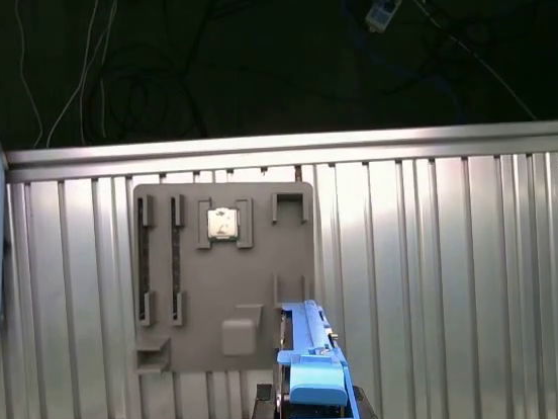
Query: Can the hand, opened 10 cm, get around the grey parts fixture?
Result: No.
Query: Let me know the depth of the square chip. No need to be exact.
Result: Around 45 cm.
Query: When you look at this picture and think about how far things are from the camera, which would you say is nearer, the disk or the grey parts fixture?
Result: The disk.
Query: Checking: how far is the ribbed metal table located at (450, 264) from my camera right now? No need to be exact.
Result: Around 48 cm.
